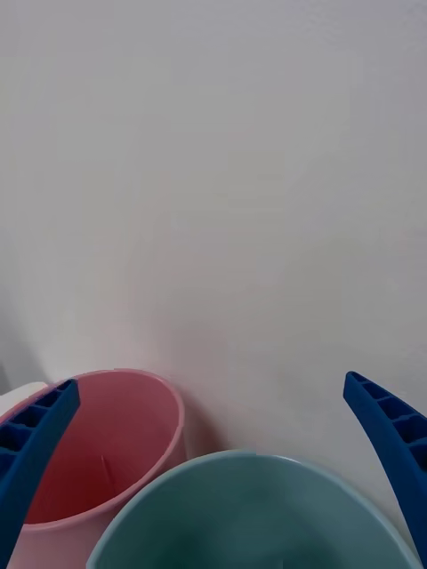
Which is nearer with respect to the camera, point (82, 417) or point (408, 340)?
point (408, 340)

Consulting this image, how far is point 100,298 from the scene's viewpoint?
394 millimetres

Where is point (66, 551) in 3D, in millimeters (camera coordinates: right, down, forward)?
(-86, 159, 207)

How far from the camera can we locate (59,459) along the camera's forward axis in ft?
1.108

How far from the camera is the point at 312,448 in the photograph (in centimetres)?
23.3

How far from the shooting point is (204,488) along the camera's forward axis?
0.232 m

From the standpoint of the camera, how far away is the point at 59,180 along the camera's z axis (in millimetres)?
374

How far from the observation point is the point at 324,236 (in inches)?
7.05

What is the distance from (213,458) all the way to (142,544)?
65mm

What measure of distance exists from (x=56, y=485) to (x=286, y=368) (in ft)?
0.853

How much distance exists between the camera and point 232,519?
0.239 metres

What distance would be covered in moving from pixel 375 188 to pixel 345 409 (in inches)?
4.94

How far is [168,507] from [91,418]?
16.2cm

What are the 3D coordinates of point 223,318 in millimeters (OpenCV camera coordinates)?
(10, 23, 255)

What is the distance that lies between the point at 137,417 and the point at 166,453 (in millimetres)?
116

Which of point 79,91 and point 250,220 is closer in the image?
point 250,220

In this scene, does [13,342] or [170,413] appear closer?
[170,413]

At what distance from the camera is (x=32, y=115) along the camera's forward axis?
37.1 centimetres

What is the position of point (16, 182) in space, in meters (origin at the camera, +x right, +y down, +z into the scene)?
(-0.260, -0.141, 0.465)

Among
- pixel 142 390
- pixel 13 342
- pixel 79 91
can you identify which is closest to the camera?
pixel 79 91

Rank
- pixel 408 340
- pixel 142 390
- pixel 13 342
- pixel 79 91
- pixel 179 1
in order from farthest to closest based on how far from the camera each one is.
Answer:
pixel 13 342
pixel 142 390
pixel 79 91
pixel 179 1
pixel 408 340

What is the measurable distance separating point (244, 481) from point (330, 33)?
25.6cm

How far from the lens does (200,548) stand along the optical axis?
0.238 meters
